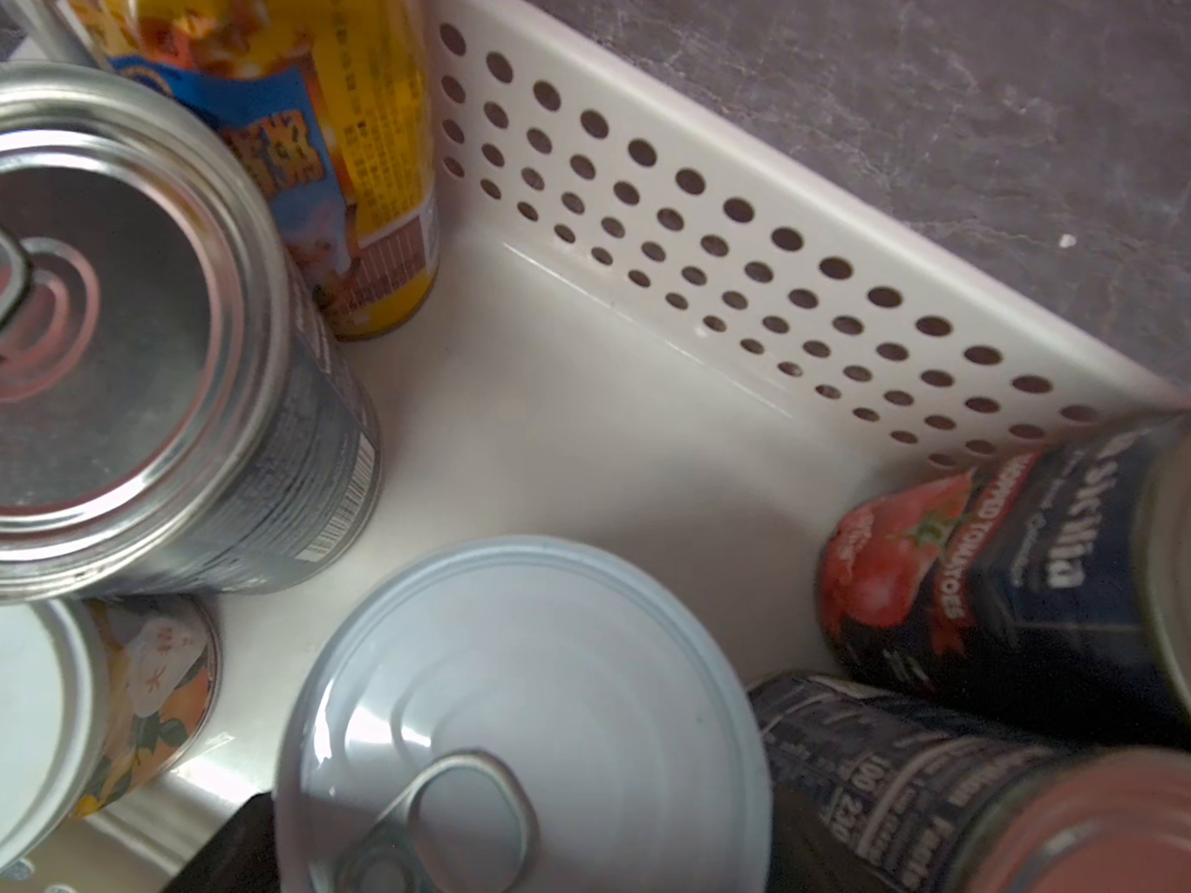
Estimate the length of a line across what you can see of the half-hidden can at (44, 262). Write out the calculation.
Physical span ≈ 8.5 cm
Edges: (36, 63), (58, 595)
Span in pixels = √((58 − 36)² + (595 − 63)²) = 532 px
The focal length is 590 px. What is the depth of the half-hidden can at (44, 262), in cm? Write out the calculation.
Distance = focal length × physical span ÷ span in pixels = 590 × 8.5 ÷ 532 = 9.4 cm
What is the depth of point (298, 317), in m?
0.10
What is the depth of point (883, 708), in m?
0.15
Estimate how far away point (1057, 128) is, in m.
0.25
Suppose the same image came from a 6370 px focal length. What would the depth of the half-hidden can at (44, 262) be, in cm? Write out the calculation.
Distance = focal length × physical span ÷ span in pixels = 6370 × 8.5 ÷ 532 = 101.8 cm
